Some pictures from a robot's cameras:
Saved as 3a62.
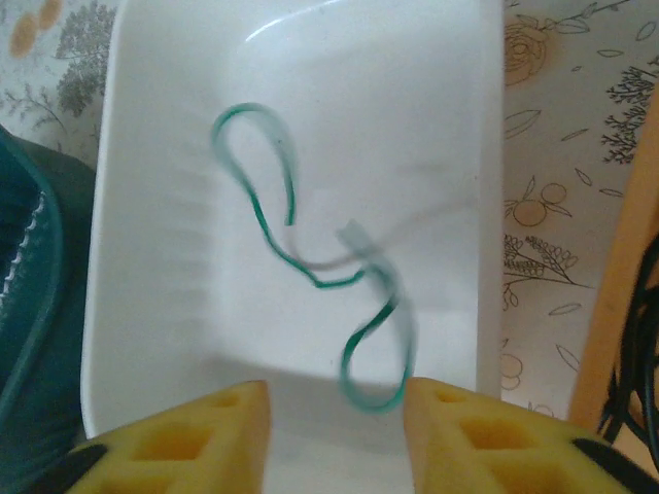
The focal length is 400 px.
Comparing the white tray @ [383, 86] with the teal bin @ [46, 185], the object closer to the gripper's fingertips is the white tray.
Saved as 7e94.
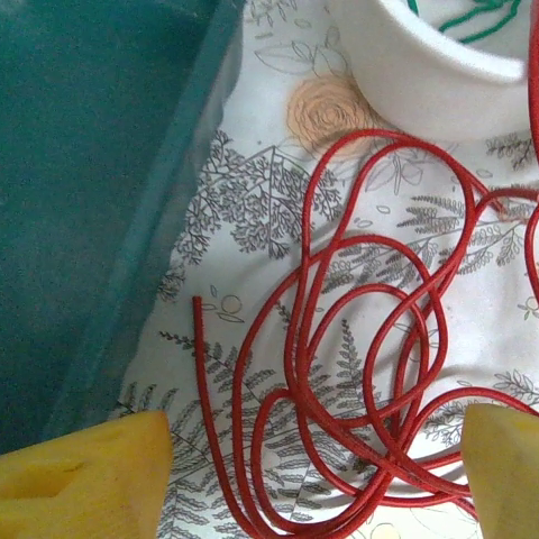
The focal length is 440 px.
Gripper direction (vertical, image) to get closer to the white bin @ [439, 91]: up.
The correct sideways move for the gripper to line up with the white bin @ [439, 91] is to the right.
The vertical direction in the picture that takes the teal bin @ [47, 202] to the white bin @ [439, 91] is up.
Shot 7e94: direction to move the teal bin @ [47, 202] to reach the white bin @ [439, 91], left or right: right
